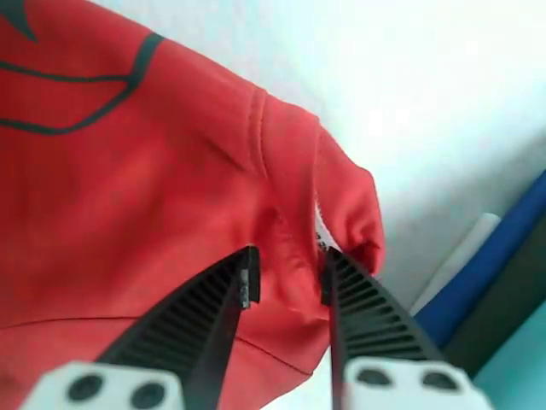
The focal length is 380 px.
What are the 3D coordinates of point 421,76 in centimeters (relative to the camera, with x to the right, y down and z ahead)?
(4.9, -4.6, 13.7)

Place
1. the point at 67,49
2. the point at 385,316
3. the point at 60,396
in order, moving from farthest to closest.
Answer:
the point at 67,49, the point at 385,316, the point at 60,396

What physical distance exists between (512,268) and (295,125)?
0.088 m

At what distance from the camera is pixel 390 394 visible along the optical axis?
0.070 m

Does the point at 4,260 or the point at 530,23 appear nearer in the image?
the point at 530,23

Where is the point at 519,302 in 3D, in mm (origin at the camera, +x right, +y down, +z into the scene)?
(75, 31, 122)

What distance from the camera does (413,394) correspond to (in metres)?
0.070

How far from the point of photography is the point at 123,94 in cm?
13.3

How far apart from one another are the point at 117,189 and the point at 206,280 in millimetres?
60

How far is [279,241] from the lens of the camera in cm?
15.0

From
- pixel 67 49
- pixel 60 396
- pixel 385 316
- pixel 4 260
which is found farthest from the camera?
pixel 4 260

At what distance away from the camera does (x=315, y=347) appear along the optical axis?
0.169 meters

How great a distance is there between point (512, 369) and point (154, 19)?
154mm

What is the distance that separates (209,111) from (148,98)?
0.022 m

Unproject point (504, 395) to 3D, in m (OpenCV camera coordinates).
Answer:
(0.062, 0.053, 0.106)

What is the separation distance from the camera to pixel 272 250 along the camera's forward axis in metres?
0.152

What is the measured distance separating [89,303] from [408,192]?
139 millimetres

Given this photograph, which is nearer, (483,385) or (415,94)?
(483,385)

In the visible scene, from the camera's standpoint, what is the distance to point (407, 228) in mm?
159

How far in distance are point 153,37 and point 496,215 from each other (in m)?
0.140

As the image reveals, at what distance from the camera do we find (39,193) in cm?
14.4

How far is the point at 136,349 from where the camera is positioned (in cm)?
8.4

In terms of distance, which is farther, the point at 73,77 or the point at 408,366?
the point at 73,77
